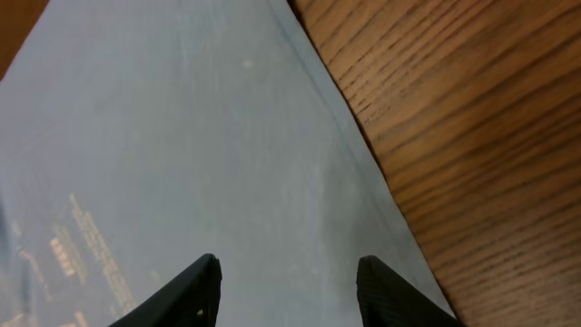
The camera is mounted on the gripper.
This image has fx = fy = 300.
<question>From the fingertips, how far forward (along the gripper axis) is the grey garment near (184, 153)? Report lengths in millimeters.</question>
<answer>Around 118 mm to go.</answer>
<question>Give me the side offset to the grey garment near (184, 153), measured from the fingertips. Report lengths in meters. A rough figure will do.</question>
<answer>Approximately 0.07 m to the left.</answer>
